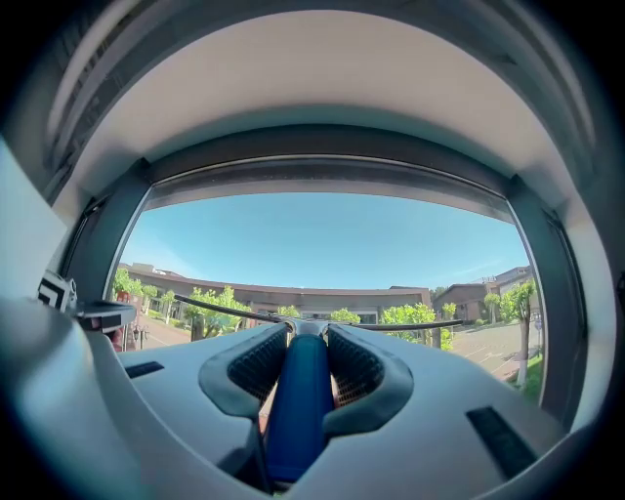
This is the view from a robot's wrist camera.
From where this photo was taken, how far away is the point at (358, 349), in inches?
2.6 in

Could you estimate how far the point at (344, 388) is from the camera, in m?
0.075 m

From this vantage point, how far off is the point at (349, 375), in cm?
7.2 cm

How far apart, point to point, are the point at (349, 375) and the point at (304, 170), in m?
0.506 m

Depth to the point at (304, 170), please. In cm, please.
44.1 cm

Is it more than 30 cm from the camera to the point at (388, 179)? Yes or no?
Yes

